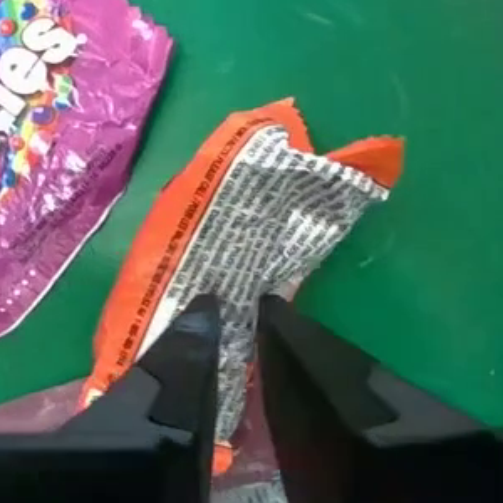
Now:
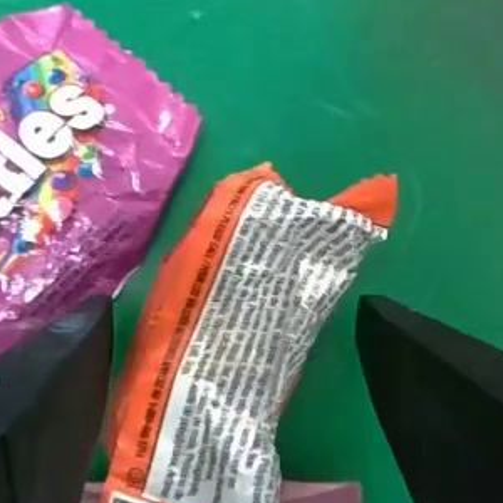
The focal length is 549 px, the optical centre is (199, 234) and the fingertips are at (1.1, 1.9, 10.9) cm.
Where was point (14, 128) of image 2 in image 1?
out of view
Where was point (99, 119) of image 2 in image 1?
[72, 51]
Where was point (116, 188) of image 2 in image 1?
[93, 119]
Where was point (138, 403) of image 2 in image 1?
[124, 317]
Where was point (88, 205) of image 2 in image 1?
[67, 137]
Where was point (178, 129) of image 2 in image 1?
[150, 54]
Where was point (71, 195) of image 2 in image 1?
[51, 128]
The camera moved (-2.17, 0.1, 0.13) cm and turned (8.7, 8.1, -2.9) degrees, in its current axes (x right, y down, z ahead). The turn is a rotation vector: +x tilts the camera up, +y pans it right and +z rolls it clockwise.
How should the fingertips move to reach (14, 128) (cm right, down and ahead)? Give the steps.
Same point in image 1: out of view, so can't triangulate
Depth ≈ 11.6 cm
Right of the camera = (x - centre x) × depth / focal length = (14 - 199) × 11.6 / 549 = -3.9 cm
Down from the camera = (y - centre y) × depth / focal length = (128 - 234) × 11.6 / 549 = -2.2 cm
From the fingertips = (right, down, depth) - fingertips = (-3.9, -2.2, 11.6) - (1.1, 1.9, 10.9) = (-5.0, -4.1, 0.7) cm
If I closed now, would that point be between the fingertips? no
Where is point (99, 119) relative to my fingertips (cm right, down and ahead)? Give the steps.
Same point in image 1: (72, 51)
Lens distortion: small
Corrected for the turn = (72, 51) rotated by (-8.7, -8.1, 2.9) degrees = (1, 126)
Shift in x = 1 - 99 = -98 px
Pixels from centre = 1 - 199 = -198 px
Depth = (focal length × move right - pixels from centre × move ahead) / shift = (549 × (-2.17) - (-198) × 0.13) / (-98) = (-1191.33 - (-25.74)) / (-98) = -1165.59 / (-98) = 11.9 cm
Right of the camera = (x - centre x) × depth / focal length = (99 - 199) × 11.9 / 549 = -2.2 cm
Down from the camera = (y - centre y) × depth / focal length = (119 - 234) × 11.9 / 549 = -2.5 cm
From the fingertips = (right, down, depth) - fingertips = (-2.2, -2.5, 11.9) - (1.1, 1.9, 10.9) = (-3.3, -4.4, 1.0) cm
If I closed now, would that point be between the fingertips? no
